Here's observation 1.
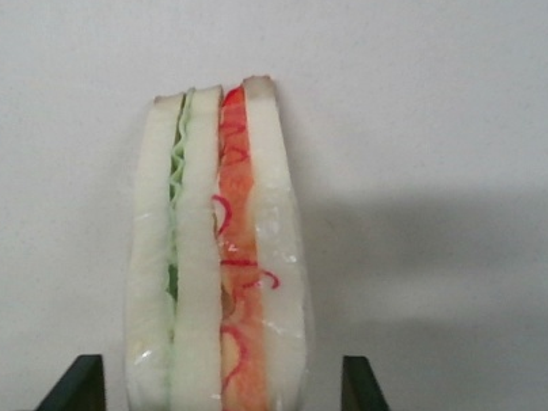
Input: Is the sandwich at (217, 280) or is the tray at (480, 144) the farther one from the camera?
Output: The tray
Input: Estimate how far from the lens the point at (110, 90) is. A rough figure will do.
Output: 8 in
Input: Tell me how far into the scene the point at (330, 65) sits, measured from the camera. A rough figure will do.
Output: 8 in
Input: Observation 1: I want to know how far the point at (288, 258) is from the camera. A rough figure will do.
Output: 6 in
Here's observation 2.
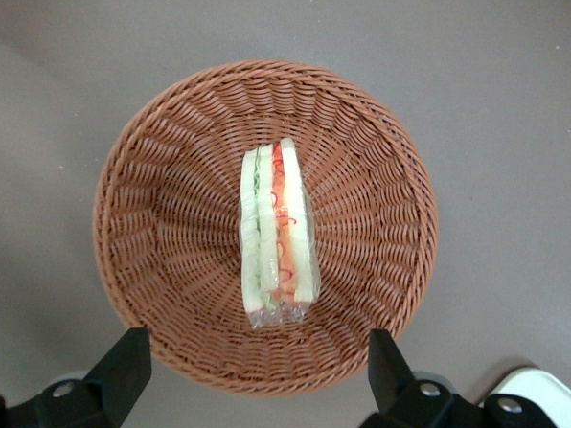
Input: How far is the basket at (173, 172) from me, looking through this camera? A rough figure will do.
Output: 14 in
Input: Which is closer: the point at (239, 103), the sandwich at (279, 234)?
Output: The sandwich at (279, 234)
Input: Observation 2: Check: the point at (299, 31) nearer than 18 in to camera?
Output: Yes
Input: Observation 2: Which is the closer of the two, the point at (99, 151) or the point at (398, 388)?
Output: The point at (398, 388)
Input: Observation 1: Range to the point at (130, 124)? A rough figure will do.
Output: 8 in
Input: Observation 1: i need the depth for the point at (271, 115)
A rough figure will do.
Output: 7 in
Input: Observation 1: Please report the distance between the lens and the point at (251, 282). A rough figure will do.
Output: 6 in
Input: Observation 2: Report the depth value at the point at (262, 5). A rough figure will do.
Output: 13 in
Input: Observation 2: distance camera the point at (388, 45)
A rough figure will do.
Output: 13 in
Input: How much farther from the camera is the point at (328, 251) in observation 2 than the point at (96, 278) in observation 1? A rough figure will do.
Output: 5 in
